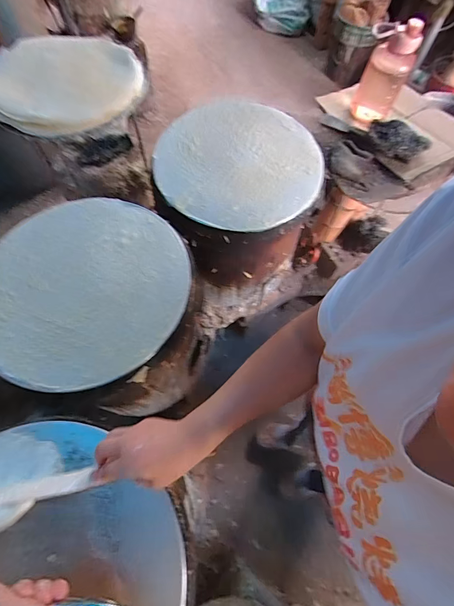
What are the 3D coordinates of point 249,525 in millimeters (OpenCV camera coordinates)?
(79, 786, 1189)

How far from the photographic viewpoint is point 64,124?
0.774 m

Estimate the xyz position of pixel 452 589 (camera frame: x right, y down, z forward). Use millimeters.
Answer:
(131, 166, 195)

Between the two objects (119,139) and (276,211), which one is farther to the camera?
(119,139)

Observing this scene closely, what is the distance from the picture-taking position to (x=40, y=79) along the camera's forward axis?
85.3 cm

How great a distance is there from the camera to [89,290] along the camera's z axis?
57.5 cm

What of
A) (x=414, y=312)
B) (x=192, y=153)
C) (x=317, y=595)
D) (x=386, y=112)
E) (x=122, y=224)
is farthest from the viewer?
(x=317, y=595)

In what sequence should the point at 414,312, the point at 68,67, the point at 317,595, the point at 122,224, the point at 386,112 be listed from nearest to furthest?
the point at 414,312 < the point at 122,224 < the point at 68,67 < the point at 386,112 < the point at 317,595

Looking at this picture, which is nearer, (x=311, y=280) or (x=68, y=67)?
(x=68, y=67)

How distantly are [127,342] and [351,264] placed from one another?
917mm

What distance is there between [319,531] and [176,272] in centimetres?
111.3

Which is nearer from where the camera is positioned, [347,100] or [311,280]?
[347,100]

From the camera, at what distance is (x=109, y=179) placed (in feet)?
3.293

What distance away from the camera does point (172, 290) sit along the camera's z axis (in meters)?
0.584

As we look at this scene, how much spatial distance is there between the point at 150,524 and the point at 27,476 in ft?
0.571

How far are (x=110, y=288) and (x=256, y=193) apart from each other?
1.192 ft

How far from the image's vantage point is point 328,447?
0.332 meters

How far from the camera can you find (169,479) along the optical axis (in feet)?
1.318

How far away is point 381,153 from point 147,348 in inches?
31.70

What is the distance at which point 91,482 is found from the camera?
0.426 m

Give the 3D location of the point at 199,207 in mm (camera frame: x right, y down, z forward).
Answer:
(-57, -200, 703)

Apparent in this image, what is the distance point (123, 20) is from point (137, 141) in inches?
54.88

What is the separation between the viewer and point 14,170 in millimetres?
1700
